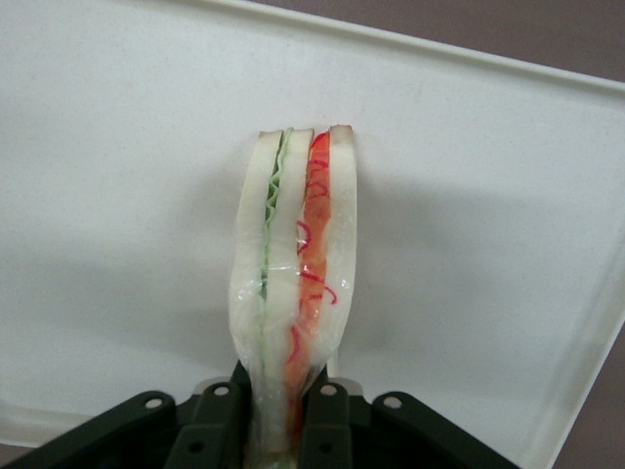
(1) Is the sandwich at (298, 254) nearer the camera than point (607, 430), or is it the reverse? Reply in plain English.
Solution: Between the sandwich at (298, 254) and point (607, 430), the one more in the foreground is the sandwich at (298, 254).
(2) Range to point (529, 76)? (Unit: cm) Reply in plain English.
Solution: The camera is separated from point (529, 76) by 18.3 cm.
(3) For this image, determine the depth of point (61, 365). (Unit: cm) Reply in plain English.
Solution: Point (61, 365) sits 22.9 cm from the camera.
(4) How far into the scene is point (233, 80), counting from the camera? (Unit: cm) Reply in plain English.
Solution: The z-distance from the camera to point (233, 80) is 18.2 cm.
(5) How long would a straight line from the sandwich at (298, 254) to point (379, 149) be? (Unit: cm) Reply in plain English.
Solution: As the crow flies, the sandwich at (298, 254) to point (379, 149) is 8.7 cm.
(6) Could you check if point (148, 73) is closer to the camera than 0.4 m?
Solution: yes
